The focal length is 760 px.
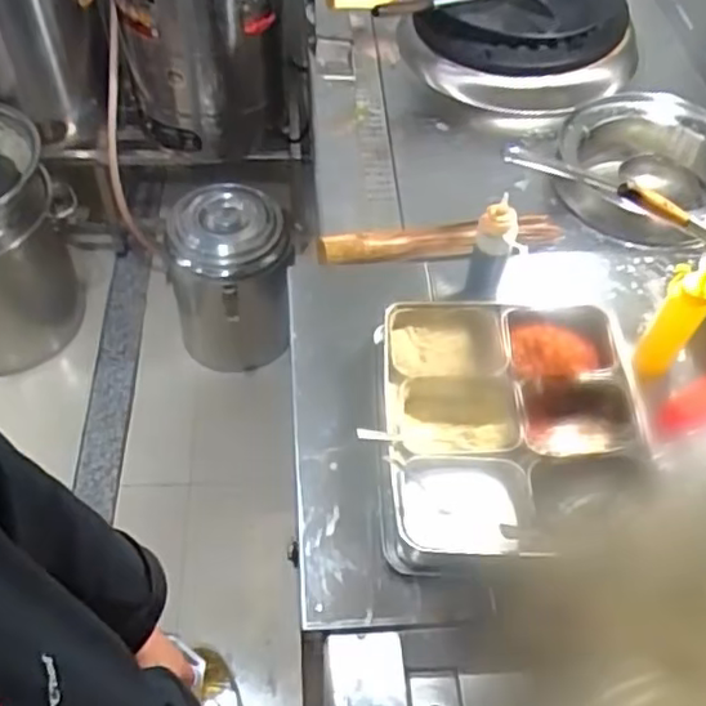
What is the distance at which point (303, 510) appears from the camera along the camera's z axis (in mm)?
824

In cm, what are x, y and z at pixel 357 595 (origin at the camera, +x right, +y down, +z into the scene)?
(0.5, 24.8, 77.2)

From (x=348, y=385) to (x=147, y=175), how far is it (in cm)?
141.3

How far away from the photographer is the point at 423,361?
2.995ft

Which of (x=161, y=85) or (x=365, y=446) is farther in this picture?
(x=161, y=85)

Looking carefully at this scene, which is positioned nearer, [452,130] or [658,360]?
[658,360]

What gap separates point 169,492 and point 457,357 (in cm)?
90.2

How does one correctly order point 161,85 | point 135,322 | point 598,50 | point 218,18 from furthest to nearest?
point 135,322, point 161,85, point 218,18, point 598,50

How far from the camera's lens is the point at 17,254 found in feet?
5.178

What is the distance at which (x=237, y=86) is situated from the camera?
1660 mm

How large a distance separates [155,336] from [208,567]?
0.556 m

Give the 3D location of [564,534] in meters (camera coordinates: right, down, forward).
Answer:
(0.211, 0.180, 0.752)

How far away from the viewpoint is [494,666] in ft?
2.511

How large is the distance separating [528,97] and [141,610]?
106.6 cm

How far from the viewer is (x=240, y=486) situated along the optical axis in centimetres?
162.2

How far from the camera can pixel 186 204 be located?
5.356ft

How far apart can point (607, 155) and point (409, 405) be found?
683 millimetres

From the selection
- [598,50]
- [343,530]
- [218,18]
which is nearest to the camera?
[343,530]

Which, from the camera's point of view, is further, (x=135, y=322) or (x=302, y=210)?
(x=302, y=210)

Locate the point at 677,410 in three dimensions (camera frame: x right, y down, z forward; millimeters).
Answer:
(440, 78, 1026)

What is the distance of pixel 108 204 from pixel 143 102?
0.894 ft

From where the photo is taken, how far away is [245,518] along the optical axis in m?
1.596

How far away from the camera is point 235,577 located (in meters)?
1.598
